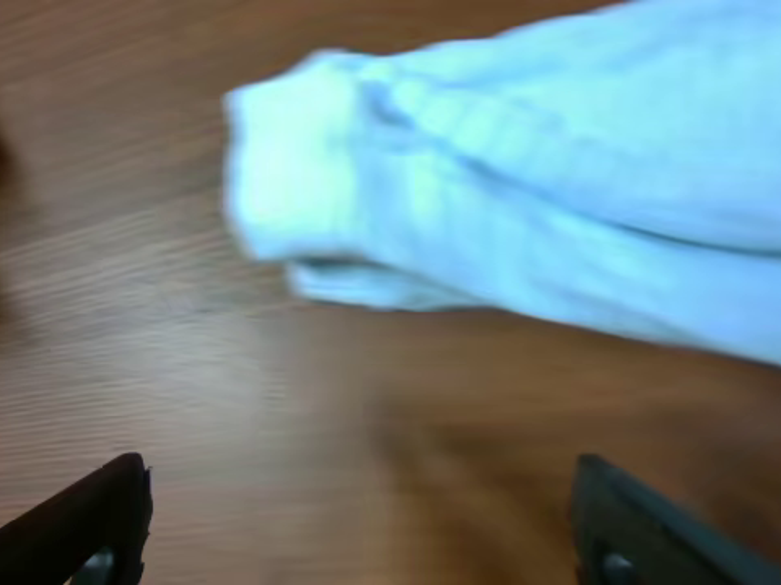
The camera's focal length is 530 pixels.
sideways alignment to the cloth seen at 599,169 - 2.3 inches right
